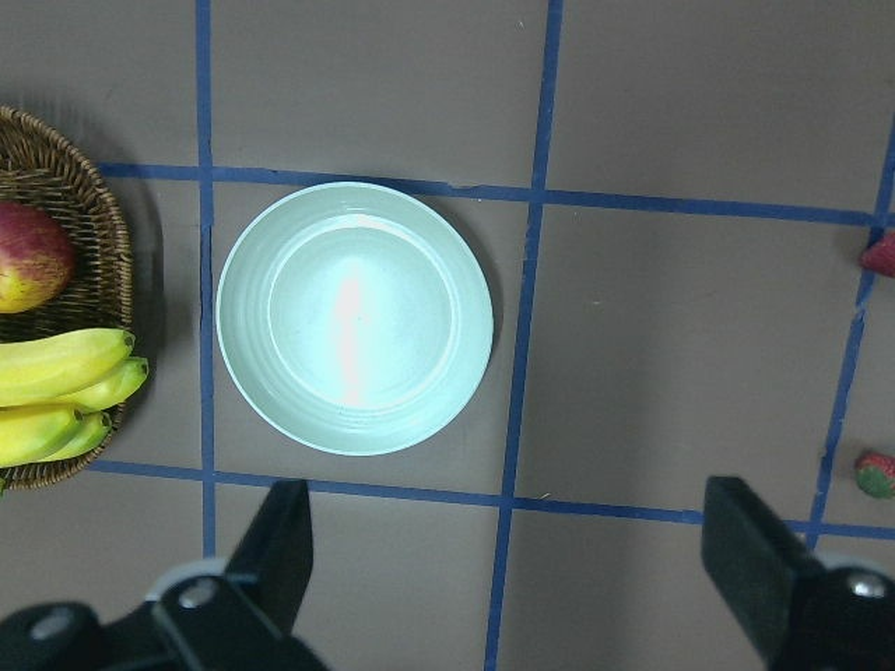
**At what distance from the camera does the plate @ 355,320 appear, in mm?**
483 mm.

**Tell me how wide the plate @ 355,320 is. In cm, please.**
19.8 cm.

